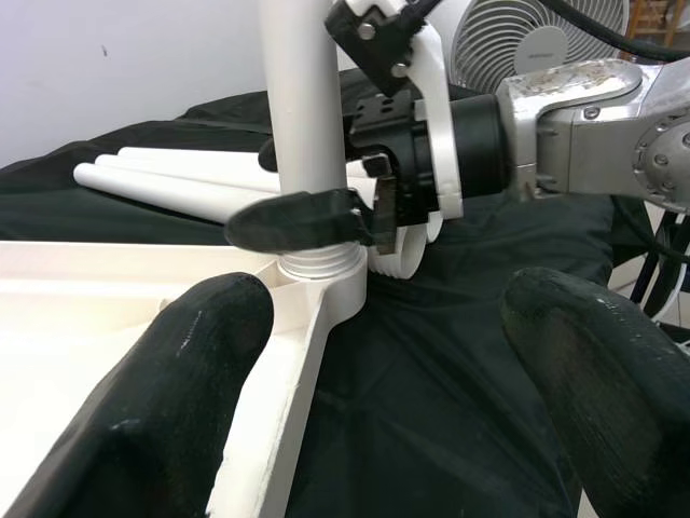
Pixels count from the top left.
| depth to the socket at <346, 294> | 262mm |
| lens-to-point at <590, 487> distance | 71mm |
| depth reading for the point at <573, 457> | 75mm |
| depth of the point at <400, 178> | 218mm |
